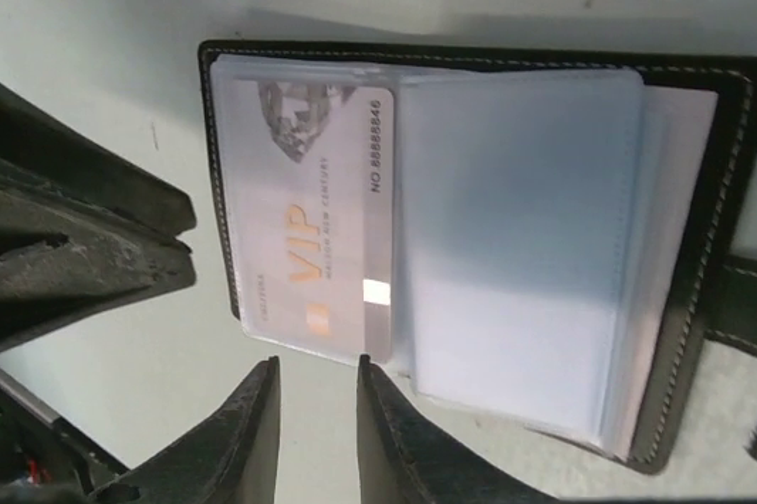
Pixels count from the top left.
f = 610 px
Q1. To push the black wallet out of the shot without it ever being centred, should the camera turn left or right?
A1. Left.

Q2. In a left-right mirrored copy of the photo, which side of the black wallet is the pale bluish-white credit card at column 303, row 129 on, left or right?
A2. Right.

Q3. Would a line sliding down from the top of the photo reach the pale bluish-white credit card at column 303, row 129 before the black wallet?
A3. Yes.

